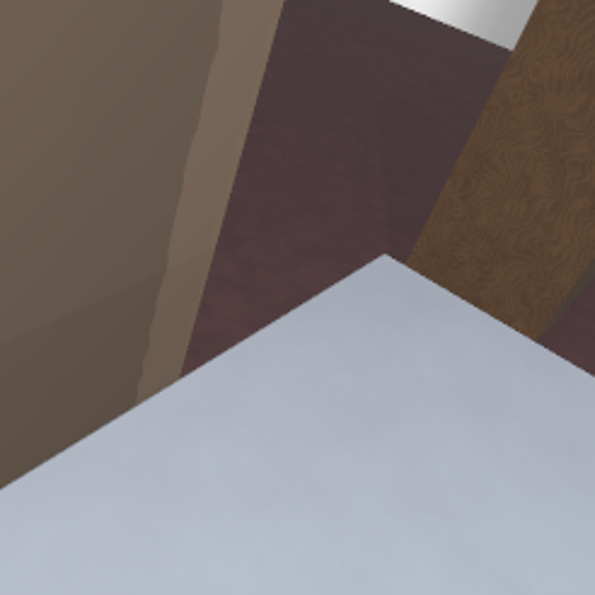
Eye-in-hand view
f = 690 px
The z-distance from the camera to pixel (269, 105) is 2.60 m.
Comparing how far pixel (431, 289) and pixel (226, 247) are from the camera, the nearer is pixel (431, 289).
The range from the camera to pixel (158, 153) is 0.55 m.
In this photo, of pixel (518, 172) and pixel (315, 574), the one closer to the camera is pixel (315, 574).
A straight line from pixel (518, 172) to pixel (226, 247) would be 0.66 m long.
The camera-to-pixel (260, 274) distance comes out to 1.67 m.
